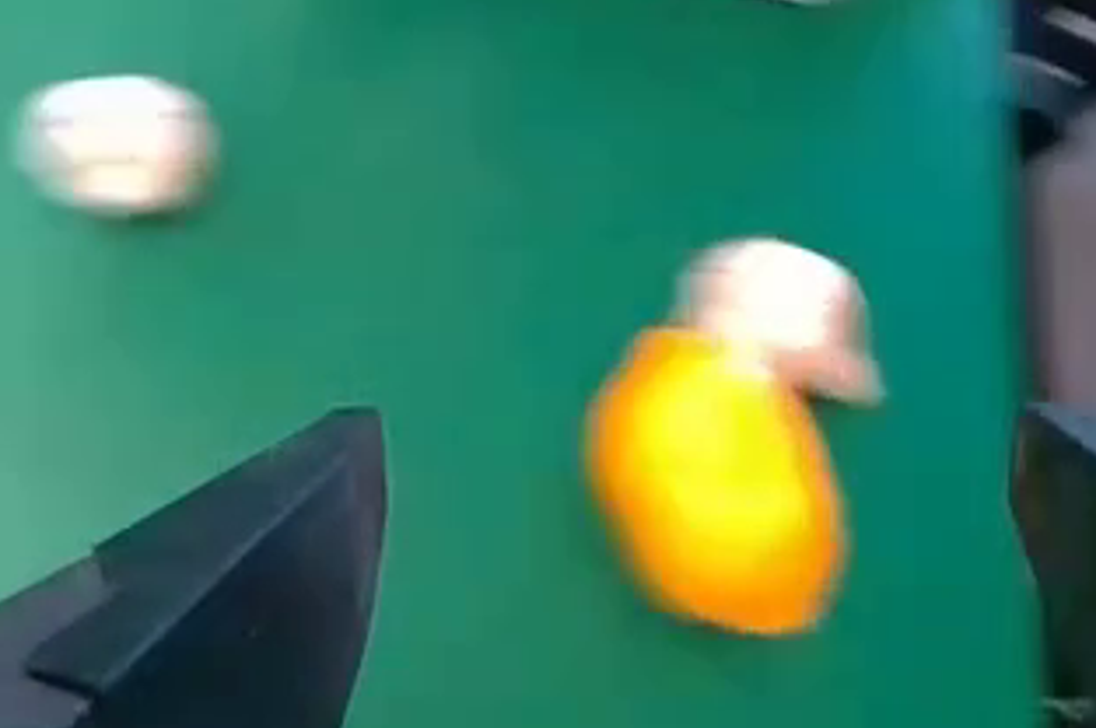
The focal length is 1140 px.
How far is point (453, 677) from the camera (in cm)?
27.9
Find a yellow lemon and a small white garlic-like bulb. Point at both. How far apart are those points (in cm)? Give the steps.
Yellow lemon: pixel (705, 453), depth ~ 27.8 cm
Small white garlic-like bulb: pixel (113, 134), depth ~ 27.8 cm
Difference across the image ~ 16.5 cm
Depth difference = 27.8 - 27.8 = 0.0 cm
Straight-line distance = sqrt(difference across the image**2 + depth difference**2) = sqrt(16.5**2 + 0.0**2) = 16.5 cm
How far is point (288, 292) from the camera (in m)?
0.304
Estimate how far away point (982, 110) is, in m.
0.439
